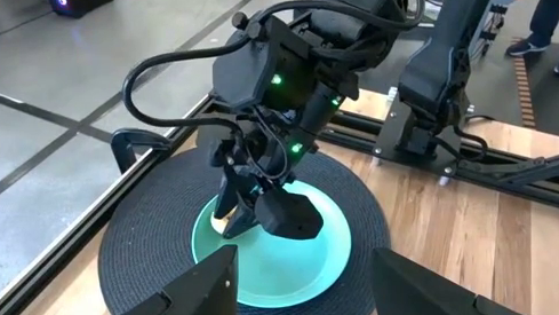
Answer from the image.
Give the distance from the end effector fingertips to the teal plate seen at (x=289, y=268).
367 millimeters

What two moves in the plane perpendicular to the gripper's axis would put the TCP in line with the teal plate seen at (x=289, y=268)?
right 3 millimeters, down 185 millimeters

